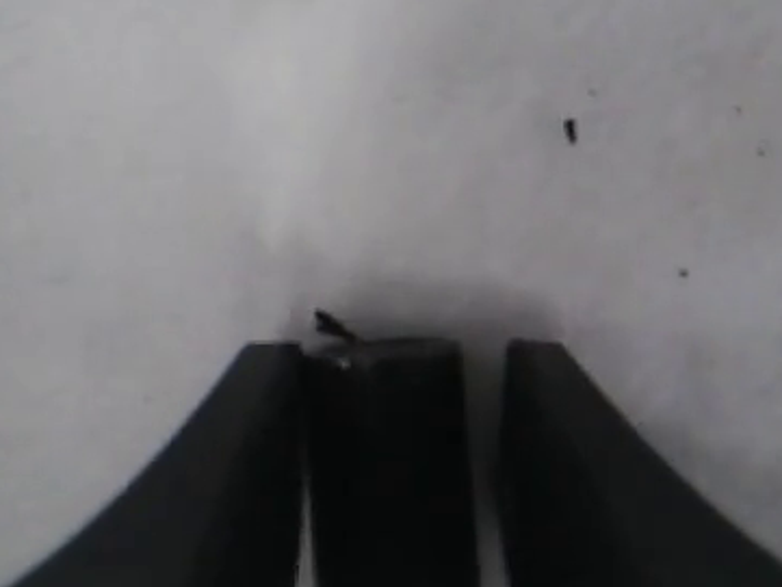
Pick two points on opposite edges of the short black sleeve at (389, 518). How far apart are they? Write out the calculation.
Real size ≈ 1.7 cm
Edge pixels: (313, 524), (475, 512)
Apparent size = sqrt((475 - 313)^2 + (524 - 512)^2) = 162 px
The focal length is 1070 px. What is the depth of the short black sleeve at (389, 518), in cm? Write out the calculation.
Depth = focal length * real size / apparent size = 1070 * 1.7 / 162 = 11.2 cm
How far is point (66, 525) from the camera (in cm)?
13.0
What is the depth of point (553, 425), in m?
0.10
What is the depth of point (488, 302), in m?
0.13
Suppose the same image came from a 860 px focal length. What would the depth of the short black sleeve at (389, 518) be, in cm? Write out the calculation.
Depth = focal length * real size / apparent size = 860 * 1.7 / 162 = 9.0 cm
